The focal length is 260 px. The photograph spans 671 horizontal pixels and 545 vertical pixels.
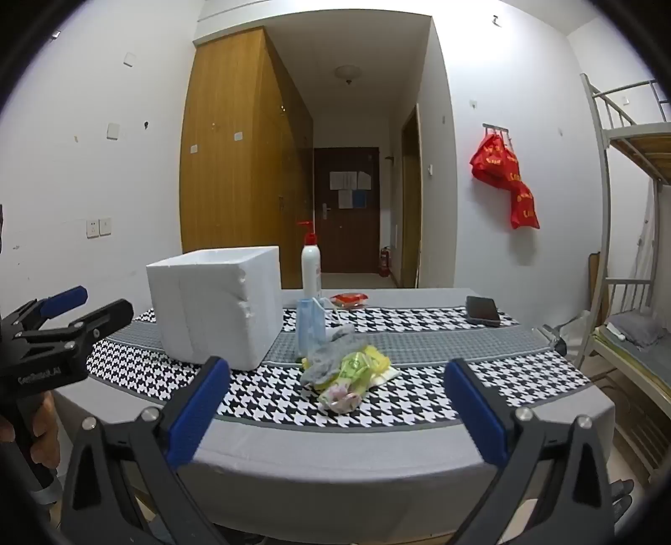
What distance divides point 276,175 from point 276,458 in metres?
2.168

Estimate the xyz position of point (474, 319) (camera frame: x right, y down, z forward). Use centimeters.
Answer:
(29.1, 7.3, 48.3)

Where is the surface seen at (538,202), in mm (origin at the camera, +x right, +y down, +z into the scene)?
(1368, -558, 1269)

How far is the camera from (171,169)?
1385 mm

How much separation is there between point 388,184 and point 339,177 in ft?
2.534

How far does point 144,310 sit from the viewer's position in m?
1.231

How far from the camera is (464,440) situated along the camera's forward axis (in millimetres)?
209

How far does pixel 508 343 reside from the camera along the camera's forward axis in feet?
1.276

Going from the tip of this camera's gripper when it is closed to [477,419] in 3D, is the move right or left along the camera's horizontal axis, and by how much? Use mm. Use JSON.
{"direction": "right", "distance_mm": 50}

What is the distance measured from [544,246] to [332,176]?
10.707ft

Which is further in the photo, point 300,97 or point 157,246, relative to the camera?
point 300,97

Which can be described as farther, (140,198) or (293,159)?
(293,159)

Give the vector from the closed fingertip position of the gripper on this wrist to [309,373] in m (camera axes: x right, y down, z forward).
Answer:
(-0.034, 0.072, 0.174)

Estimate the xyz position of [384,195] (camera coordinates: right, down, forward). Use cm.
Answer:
(76.2, -141.5, 385.9)

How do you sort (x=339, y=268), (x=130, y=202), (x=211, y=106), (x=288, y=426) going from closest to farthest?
(x=288, y=426) → (x=130, y=202) → (x=211, y=106) → (x=339, y=268)

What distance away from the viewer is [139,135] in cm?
99.3

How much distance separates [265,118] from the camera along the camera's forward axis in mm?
1595

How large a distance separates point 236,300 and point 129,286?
4.292 ft

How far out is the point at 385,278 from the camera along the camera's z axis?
12.688 ft

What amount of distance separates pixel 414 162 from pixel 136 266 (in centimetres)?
285.4

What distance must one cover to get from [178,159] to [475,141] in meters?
2.006

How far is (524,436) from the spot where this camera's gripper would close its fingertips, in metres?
0.096

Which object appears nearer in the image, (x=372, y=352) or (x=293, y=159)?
(x=372, y=352)

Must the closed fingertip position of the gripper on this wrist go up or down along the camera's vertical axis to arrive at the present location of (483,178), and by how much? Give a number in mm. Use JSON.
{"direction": "up", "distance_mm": 665}

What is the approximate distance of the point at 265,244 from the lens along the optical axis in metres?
1.868

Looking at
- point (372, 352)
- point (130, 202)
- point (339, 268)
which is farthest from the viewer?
point (339, 268)

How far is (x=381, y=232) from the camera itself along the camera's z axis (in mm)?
4022
